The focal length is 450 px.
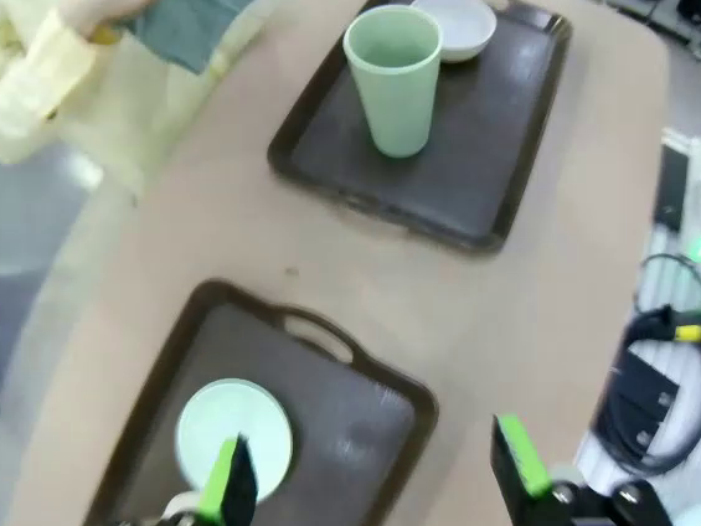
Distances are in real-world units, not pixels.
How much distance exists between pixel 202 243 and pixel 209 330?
0.10 metres

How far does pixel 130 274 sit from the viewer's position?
1.690ft

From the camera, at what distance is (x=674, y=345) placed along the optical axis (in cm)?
53.3

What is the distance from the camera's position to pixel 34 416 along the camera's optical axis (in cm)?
140.7

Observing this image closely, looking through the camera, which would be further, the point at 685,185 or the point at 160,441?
the point at 685,185

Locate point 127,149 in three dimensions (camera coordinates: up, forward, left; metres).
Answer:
(0.161, 0.569, 0.314)

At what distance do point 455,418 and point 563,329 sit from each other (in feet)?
0.48

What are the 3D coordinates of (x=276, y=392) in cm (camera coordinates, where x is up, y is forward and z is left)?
(-13.3, 44.6, 7.7)

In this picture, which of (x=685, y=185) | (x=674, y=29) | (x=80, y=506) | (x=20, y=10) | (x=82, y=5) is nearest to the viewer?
(x=82, y=5)

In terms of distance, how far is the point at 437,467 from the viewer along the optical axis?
40.8 centimetres

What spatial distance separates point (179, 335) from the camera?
46.2 cm

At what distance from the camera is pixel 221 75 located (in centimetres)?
60.1

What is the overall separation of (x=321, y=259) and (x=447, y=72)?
29.1cm

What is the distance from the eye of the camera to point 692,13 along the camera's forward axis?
4.529ft

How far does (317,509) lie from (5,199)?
7.610ft

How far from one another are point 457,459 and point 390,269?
208 millimetres

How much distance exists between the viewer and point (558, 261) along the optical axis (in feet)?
1.49

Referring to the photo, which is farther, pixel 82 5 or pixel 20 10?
pixel 20 10

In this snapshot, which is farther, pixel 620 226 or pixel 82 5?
pixel 620 226

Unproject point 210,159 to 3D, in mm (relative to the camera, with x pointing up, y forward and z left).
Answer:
(132, 548, 179)

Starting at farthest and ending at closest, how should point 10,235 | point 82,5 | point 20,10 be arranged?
point 10,235
point 20,10
point 82,5

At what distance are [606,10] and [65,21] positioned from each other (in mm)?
744

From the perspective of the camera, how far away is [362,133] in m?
0.52
